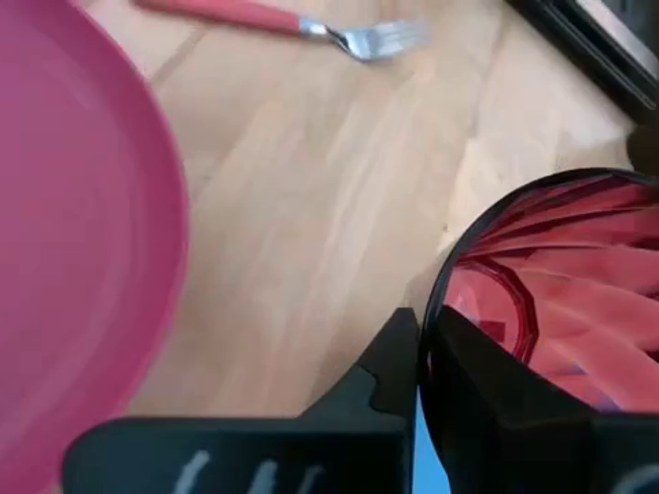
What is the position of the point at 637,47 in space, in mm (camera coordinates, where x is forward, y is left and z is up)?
(503, -373, 242)

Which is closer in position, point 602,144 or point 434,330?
point 434,330

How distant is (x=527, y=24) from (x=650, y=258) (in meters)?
0.40

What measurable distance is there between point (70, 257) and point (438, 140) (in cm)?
23.7

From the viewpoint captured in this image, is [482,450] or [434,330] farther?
[434,330]

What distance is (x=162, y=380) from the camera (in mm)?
188

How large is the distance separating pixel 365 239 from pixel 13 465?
0.585 feet

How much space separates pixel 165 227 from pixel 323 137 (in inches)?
4.64

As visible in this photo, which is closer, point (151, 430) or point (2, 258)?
point (151, 430)

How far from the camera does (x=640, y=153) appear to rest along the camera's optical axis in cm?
43.7

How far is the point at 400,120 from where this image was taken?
0.30 m

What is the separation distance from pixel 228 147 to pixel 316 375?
0.12m

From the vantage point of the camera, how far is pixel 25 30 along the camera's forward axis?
7.73 inches

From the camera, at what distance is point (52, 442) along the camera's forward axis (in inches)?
5.84

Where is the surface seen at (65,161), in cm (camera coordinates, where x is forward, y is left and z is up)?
(19.7, 11.0, 3.6)

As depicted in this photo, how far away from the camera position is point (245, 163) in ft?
0.79

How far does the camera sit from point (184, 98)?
0.779 ft

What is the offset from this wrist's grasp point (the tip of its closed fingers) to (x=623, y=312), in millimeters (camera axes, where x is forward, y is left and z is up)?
(34, -79, -3)

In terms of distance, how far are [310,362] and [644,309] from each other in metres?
0.14

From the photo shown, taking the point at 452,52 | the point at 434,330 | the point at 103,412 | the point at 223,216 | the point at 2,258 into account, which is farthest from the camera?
the point at 452,52

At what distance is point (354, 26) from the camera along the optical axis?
0.32 m

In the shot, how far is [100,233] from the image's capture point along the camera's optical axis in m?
0.19

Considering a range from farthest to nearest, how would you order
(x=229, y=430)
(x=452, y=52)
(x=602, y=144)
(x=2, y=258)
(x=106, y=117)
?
1. (x=602, y=144)
2. (x=452, y=52)
3. (x=106, y=117)
4. (x=2, y=258)
5. (x=229, y=430)

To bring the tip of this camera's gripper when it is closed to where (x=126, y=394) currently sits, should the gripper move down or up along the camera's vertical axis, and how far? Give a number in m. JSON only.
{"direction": "down", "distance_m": 0.029}

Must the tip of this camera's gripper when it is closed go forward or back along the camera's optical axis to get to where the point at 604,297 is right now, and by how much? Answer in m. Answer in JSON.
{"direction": "forward", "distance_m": 0.036}

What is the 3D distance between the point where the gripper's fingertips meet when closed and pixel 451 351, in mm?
30

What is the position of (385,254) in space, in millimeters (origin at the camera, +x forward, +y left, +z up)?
(260, -33, -4)
